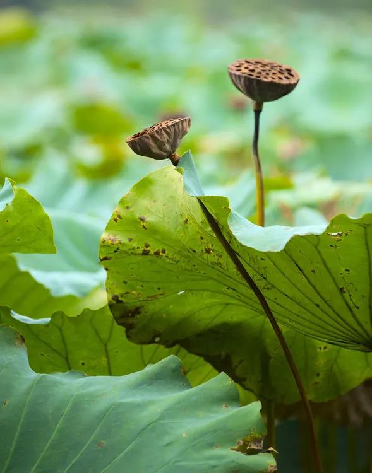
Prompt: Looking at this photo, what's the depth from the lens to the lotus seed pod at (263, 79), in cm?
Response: Its depth is about 157.9cm.

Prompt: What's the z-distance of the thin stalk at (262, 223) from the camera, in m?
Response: It's 1.788m away.

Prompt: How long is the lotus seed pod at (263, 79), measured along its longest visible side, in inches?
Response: close to 3.7in

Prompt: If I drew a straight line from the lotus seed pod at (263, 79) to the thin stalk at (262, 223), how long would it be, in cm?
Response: The distance is about 28.6cm.

